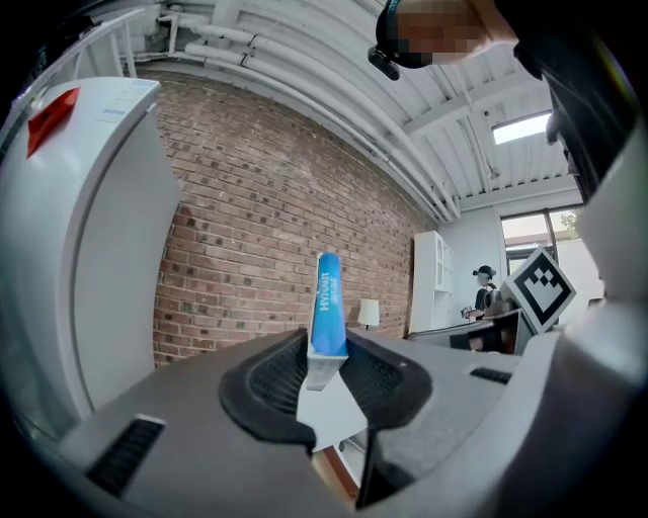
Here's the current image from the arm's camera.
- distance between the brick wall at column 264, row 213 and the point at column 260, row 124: 67 centimetres
